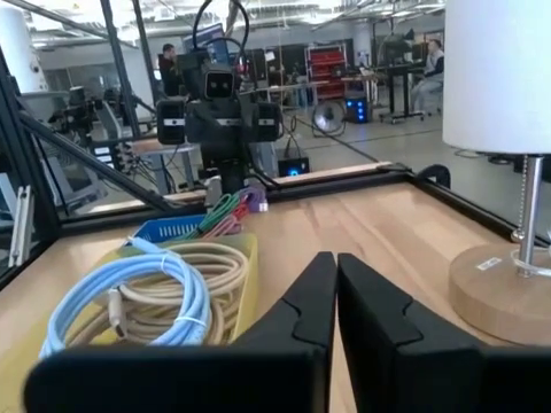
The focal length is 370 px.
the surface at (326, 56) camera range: 184.9 inches
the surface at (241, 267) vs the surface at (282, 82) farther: the surface at (282, 82)
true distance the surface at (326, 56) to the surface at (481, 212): 179.7 inches
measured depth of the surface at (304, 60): 183.2 inches
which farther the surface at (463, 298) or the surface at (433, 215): the surface at (433, 215)
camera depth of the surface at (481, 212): 22.0 inches
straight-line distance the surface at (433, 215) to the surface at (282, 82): 171.5 inches
